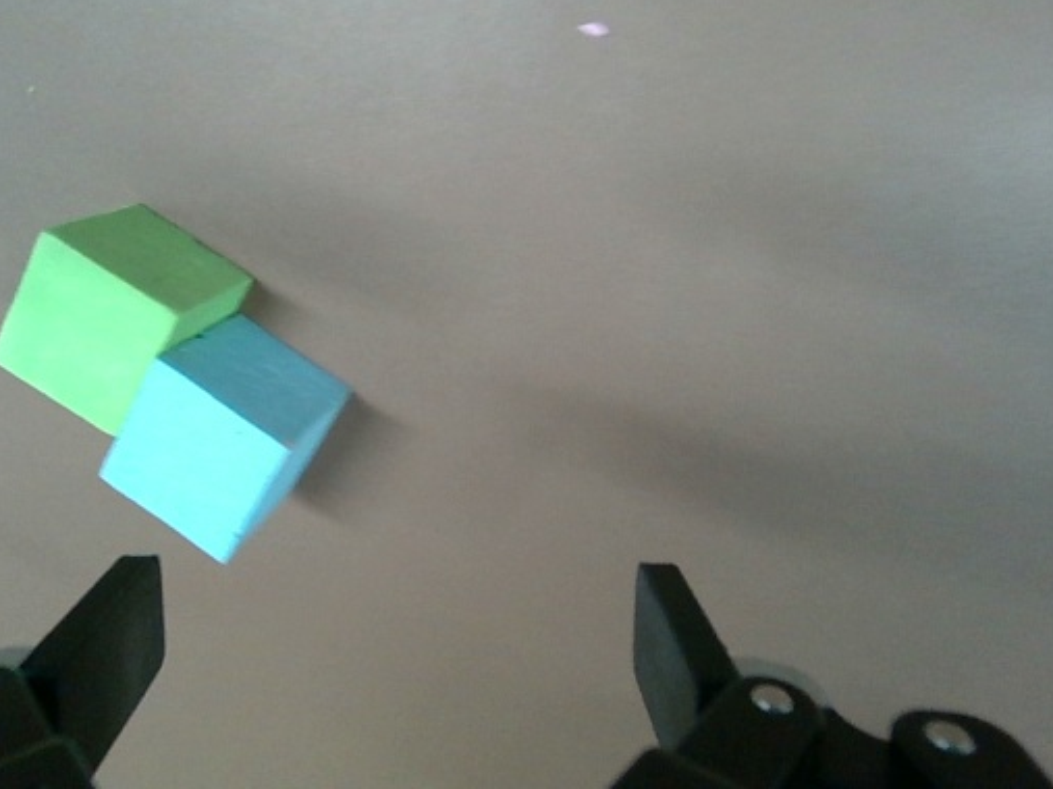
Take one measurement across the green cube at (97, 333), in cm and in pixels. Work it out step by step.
Actual size ≈ 8.3 cm
Edge pixels: (54, 399), (172, 223)
Size in the image = √((172 - 54)² + (399 - 223)²) = 212 px
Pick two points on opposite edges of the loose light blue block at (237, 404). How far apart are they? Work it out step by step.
Actual size ≈ 8.1 cm
Edge pixels: (160, 517), (280, 342)
Size in the image = √((280 - 160)² + (517 - 342)²) = 212 px
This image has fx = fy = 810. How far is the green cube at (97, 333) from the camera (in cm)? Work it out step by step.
Distance = focal length · actual size / size in the image = 810 · 8.3 / 212 = 31.7 cm
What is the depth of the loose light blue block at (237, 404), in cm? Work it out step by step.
Distance = focal length · actual size / size in the image = 810 · 8.1 / 212 = 30.9 cm
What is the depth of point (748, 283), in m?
0.293
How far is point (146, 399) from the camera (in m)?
0.291
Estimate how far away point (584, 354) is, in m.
0.313
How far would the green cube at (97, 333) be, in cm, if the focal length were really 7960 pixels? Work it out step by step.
Distance = focal length · actual size / size in the image = 7960 · 8.3 / 212 = 311.6 cm
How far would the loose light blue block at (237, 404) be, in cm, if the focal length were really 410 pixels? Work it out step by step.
Distance = focal length · actual size / size in the image = 410 · 8.1 / 212 = 15.7 cm
